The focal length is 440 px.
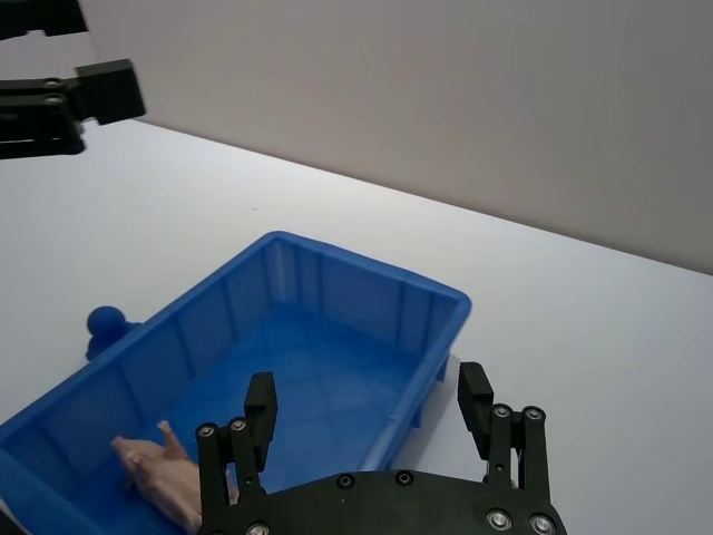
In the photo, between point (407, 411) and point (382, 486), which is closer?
point (382, 486)

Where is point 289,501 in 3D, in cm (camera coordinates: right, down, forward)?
(-1.6, 5.8, 10.8)

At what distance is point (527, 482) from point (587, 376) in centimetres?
25.1

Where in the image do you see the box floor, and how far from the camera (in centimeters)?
(324, 357), 35.3 centimeters

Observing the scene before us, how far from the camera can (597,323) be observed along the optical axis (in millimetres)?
387

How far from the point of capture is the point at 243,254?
0.346m

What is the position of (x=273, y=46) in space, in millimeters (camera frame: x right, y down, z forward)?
(-108, -294, 578)

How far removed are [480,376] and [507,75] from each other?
0.388 metres

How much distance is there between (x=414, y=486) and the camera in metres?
0.110

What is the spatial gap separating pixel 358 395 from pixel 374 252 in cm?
18.3

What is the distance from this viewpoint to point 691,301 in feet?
1.329

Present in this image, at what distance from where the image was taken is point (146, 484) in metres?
0.244

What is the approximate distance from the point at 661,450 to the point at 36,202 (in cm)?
68.1

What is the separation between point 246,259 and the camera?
34.4 centimetres

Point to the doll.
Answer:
[168, 474]

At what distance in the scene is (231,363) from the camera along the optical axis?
1.132ft

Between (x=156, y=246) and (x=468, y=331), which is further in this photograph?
(x=156, y=246)

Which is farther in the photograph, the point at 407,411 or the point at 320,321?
the point at 320,321

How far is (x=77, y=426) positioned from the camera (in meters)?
0.253
